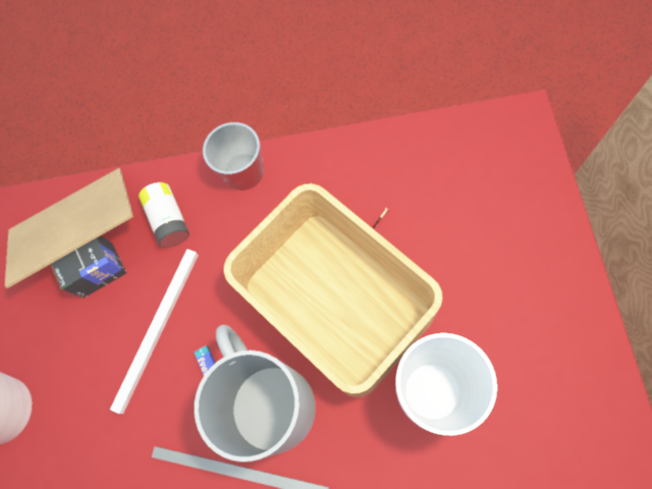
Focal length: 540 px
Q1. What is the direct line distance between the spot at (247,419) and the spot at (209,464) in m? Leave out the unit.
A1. 0.052

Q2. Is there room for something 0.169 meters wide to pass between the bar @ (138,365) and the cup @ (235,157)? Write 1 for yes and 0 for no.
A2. 0

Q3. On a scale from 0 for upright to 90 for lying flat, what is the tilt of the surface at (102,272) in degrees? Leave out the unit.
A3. 1

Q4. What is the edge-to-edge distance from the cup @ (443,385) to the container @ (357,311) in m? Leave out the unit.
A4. 0.006

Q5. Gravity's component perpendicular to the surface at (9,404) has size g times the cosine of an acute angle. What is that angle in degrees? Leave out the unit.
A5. 80

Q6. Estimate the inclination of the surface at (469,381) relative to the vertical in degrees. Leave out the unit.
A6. 7

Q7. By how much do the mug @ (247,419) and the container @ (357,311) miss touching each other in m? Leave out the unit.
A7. 0.016

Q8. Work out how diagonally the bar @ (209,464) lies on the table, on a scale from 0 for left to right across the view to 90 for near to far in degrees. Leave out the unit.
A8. 12

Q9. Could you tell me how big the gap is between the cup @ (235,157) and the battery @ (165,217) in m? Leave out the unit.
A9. 0.054

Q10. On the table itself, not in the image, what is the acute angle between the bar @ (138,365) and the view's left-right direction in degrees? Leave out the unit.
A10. 69

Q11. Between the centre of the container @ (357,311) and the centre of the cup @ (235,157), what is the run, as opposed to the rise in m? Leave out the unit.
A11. 0.178

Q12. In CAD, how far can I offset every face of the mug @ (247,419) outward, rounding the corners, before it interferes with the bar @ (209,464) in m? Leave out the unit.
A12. 0.016

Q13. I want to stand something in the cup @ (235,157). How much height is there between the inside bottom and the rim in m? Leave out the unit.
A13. 0.052

